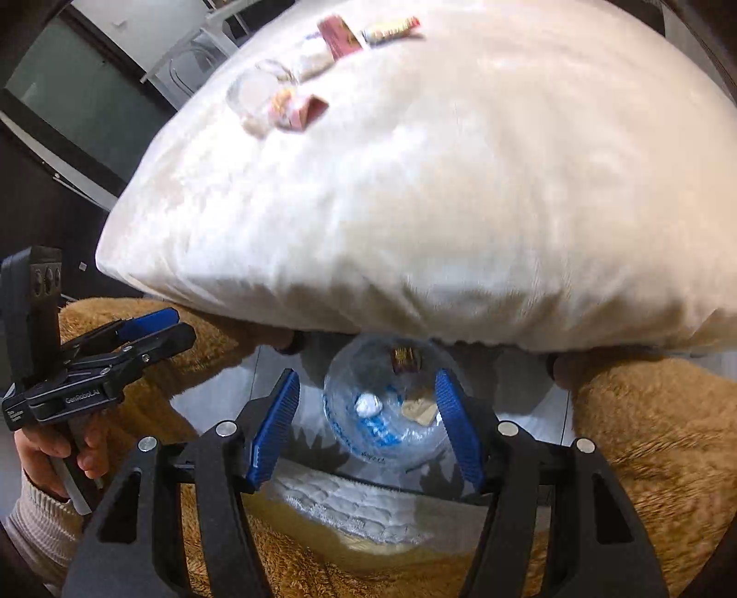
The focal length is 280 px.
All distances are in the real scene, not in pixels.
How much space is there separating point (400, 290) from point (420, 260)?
26mm

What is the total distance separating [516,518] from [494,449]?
1.11 inches

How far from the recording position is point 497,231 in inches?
5.78

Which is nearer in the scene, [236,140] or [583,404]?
[583,404]

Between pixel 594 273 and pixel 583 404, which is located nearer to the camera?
pixel 594 273

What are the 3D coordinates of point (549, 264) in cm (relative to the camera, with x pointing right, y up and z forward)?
(10.6, 2.4, 13.7)

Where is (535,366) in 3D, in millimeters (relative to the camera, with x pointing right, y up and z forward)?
(355, -127, 503)

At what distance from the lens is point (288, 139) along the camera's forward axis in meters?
0.236

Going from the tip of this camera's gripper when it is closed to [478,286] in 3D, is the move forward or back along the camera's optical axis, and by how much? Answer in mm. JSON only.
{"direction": "forward", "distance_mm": 33}

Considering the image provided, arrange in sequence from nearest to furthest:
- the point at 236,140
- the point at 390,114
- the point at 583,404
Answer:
1. the point at 390,114
2. the point at 583,404
3. the point at 236,140

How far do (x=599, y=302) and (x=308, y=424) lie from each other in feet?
2.146

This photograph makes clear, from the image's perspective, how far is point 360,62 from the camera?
0.709 ft

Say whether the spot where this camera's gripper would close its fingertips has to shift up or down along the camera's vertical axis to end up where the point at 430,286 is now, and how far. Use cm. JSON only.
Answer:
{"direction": "up", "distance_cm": 4.8}

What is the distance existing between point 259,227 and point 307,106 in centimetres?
12.4

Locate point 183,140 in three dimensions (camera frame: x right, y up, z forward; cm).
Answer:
(-32.7, 29.9, 36.6)

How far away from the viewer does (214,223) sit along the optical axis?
0.246 meters

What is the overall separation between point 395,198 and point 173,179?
36.2 cm

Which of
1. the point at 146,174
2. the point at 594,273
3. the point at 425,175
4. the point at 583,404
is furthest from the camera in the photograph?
the point at 146,174

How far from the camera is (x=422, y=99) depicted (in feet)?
0.607

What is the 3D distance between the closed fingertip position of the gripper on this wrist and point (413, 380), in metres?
0.464

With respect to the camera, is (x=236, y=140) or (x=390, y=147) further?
(x=236, y=140)

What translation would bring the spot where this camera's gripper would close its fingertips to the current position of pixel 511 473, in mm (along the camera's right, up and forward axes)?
(37, -7, -73)

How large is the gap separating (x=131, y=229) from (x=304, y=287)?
39.2 centimetres

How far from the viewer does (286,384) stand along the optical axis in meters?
0.107

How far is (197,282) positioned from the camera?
268 mm

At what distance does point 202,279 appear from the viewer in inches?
10.19

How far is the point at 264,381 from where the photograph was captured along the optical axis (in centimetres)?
72.6
